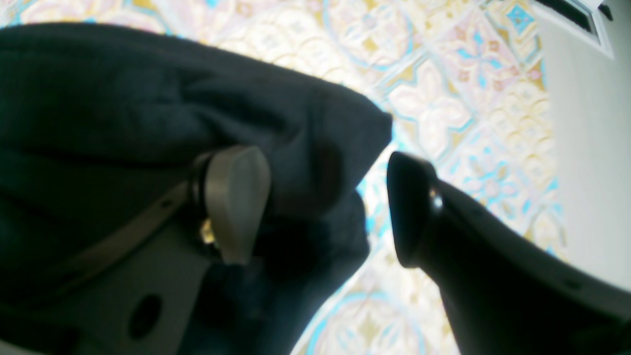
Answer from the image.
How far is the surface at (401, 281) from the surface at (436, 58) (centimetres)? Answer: 19.0 centimetres.
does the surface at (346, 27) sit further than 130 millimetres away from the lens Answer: Yes.
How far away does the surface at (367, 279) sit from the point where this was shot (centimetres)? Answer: 17.7 centimetres.
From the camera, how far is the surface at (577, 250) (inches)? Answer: 10.0 inches.
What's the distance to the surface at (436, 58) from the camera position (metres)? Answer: 0.244 metres.
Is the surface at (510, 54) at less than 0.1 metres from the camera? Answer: No.
